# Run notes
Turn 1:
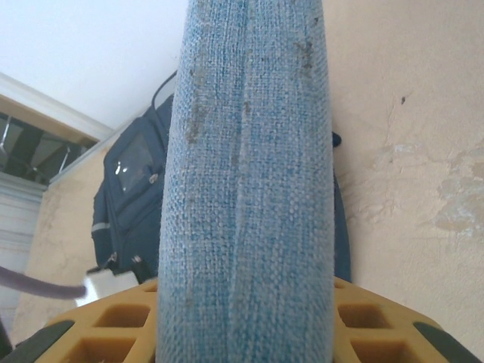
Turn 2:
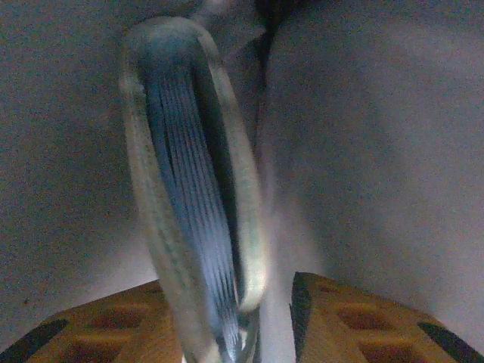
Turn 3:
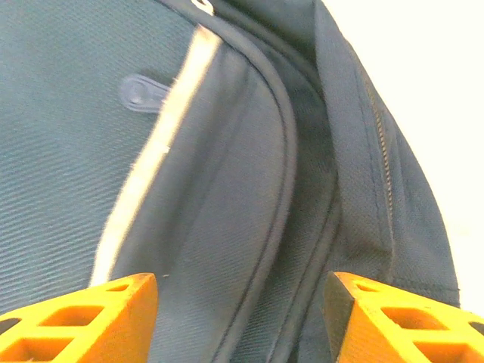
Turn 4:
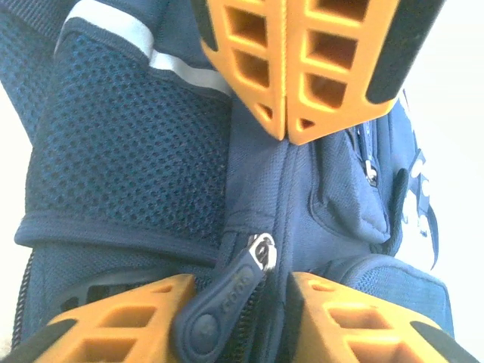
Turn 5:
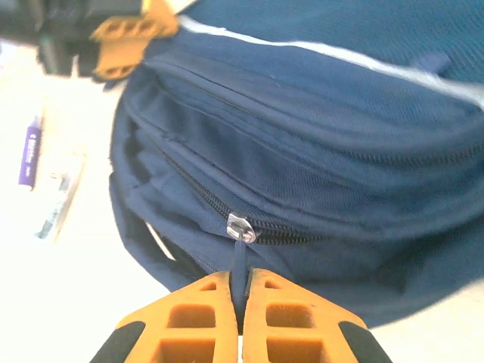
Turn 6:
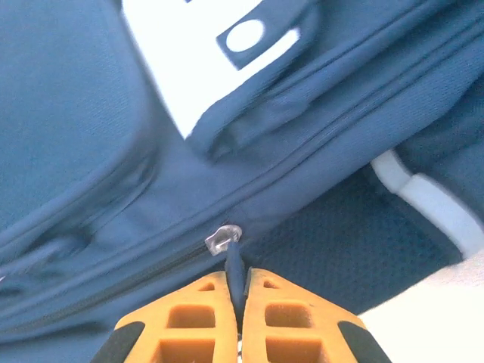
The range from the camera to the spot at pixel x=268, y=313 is 0.070 meters.
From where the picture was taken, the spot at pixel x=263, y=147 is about 0.113 meters away.
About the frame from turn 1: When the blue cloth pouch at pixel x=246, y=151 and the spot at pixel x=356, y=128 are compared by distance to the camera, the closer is the blue cloth pouch at pixel x=246, y=151.
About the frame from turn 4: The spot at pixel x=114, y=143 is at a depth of 0.093 meters.
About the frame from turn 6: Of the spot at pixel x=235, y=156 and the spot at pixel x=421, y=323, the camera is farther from the spot at pixel x=421, y=323.
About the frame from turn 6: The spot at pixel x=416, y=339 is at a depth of 0.137 meters.
